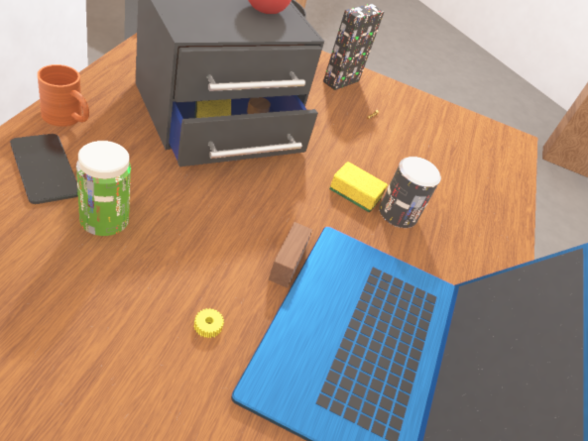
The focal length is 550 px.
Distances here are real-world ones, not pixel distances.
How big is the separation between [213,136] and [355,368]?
445mm

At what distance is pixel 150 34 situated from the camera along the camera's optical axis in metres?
0.946

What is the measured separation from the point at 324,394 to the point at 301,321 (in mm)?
111

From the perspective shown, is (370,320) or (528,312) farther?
(370,320)

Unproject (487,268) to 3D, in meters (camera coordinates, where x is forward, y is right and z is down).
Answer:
(0.961, 0.338, 0.083)

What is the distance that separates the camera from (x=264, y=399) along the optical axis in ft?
2.239

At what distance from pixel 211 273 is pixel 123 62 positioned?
561mm

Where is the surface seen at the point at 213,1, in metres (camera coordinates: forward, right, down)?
(0.960, -0.139, -0.380)

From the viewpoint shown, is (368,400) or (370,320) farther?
(370,320)

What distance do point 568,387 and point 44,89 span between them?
871mm

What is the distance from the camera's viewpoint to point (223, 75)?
90.2cm

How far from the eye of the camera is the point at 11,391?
63.2cm

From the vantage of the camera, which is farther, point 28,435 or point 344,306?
point 344,306

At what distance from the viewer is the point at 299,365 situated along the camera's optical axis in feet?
2.388

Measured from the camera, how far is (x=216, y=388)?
691 mm

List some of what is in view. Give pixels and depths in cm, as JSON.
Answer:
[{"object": "block", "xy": [290, 255], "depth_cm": 81.4}, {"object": "mug", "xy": [60, 98], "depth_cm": 92.1}, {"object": "phone", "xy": [44, 168], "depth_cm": 87.0}, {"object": "sponge", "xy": [358, 186], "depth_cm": 97.8}]

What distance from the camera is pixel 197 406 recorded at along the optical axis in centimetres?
67.0

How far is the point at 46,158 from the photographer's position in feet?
2.912
